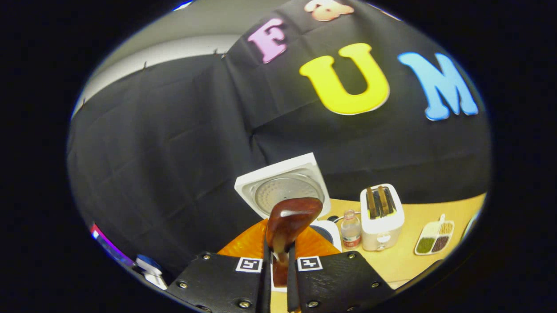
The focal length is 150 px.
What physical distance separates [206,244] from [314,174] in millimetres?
1025

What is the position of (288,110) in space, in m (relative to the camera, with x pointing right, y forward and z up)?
(0.050, 0.652, 0.249)

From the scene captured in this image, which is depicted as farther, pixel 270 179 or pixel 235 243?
pixel 270 179

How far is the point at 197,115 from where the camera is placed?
793 mm

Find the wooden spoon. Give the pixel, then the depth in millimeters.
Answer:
(288, 228), 79 millimeters

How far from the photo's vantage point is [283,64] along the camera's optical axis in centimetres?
53.9

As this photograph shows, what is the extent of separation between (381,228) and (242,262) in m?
0.392

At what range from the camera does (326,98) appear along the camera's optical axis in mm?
509

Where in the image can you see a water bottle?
[350, 229]

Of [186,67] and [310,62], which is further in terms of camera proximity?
[186,67]

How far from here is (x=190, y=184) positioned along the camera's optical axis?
76.7cm

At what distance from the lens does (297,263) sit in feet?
0.210

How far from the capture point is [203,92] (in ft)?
2.619

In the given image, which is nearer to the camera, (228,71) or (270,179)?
(270,179)

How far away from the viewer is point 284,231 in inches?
3.17

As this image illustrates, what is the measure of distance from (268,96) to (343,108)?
0.382m

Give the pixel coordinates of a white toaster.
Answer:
[381, 214]

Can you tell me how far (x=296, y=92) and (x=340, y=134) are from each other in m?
0.284

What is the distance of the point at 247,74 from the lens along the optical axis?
2.247ft

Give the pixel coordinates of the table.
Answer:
(406, 259)

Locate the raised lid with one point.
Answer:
(284, 186)

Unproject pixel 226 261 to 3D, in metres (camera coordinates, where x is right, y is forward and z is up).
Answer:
(-0.032, 0.059, -0.072)
